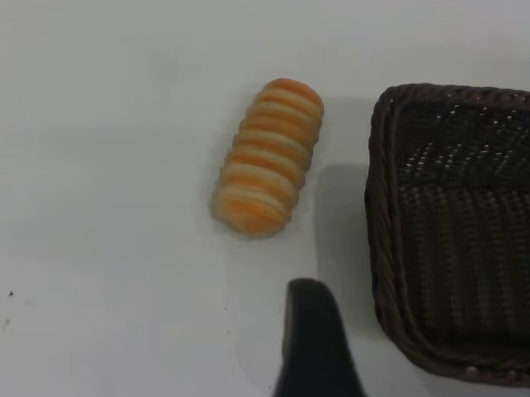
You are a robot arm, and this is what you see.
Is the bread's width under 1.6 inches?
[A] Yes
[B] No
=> [B]
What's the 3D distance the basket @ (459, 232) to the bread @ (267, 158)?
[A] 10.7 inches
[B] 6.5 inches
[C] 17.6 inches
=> [B]
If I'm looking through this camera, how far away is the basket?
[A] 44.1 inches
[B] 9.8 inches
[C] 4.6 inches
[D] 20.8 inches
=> [D]
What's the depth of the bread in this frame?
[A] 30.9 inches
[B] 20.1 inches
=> [B]
